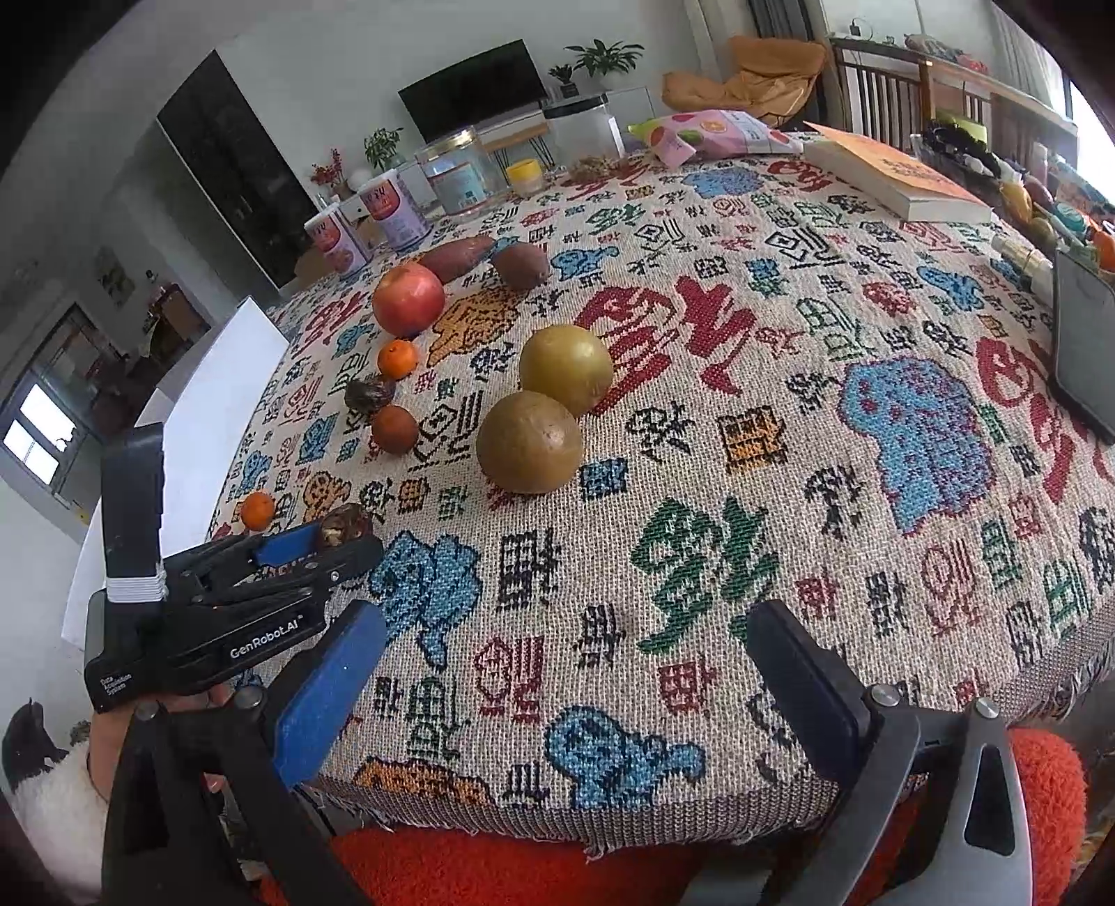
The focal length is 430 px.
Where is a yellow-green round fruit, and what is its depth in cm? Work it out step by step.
Position in the image: (563, 363)
Endpoints: (525, 343), (608, 388)
Size in pixels = sqrt((608 - 525)^2 + (388 - 343)^2) = 94 px
Real size ≈ 4.8 cm
Depth = focal length * real size / size in pixels = 430 * 4.8 / 94 = 22.0 cm
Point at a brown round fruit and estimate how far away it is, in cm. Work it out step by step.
Position in the image: (528, 442)
Endpoints: (483, 421), (577, 468)
Size in pixels = sqrt((577 - 483)^2 + (468 - 421)^2) = 105 px
Real size ≈ 4.8 cm
Depth = focal length * real size / size in pixels = 430 * 4.8 / 105 = 19.7 cm
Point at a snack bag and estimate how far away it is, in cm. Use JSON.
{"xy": [710, 133], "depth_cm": 36.3}
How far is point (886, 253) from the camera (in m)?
0.23
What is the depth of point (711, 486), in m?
0.18
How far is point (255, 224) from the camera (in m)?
2.25
